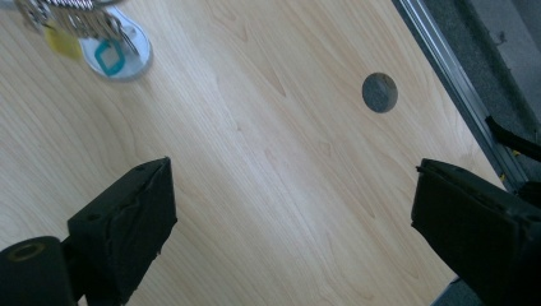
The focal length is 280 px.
| round grey hole plug position in the image | (380, 92) |
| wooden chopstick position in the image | not in the image |
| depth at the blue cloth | no blue cloth in this image |
